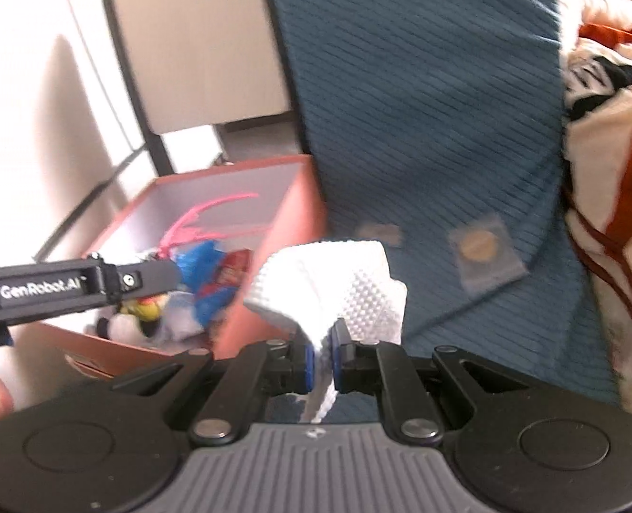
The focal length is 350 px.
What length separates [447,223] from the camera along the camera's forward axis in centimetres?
46.7

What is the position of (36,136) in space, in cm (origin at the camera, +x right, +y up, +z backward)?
(-52.5, 21.6, -47.3)

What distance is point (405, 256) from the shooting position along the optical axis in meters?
0.462

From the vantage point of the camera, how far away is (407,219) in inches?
19.29

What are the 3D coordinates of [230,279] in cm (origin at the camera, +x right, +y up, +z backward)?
(-10.7, -3.0, -43.3)

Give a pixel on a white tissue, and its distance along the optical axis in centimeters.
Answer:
(336, 276), 14.5 centimeters

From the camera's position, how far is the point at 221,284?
1.420ft

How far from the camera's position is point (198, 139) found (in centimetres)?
99.3

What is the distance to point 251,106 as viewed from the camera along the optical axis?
49.0cm

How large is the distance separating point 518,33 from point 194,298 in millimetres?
503

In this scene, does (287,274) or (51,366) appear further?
(51,366)

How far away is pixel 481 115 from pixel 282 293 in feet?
1.258

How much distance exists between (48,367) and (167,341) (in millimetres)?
327

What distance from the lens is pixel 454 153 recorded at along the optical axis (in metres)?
0.425

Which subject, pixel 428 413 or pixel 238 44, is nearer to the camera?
pixel 428 413

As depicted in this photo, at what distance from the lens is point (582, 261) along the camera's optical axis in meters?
0.350

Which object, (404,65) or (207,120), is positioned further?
(207,120)

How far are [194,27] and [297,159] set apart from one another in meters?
0.266
